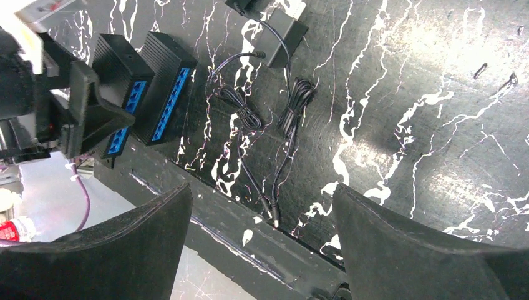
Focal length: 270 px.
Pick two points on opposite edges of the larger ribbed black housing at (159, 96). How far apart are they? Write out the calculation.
Physical span ≈ 14.8 cm
Edges: (148, 145), (173, 38)
Span in the image = √((173 − 148)² + (145 − 38)²) = 110 px
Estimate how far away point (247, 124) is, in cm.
30.2
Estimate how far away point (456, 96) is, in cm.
22.4
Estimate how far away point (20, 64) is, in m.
0.202
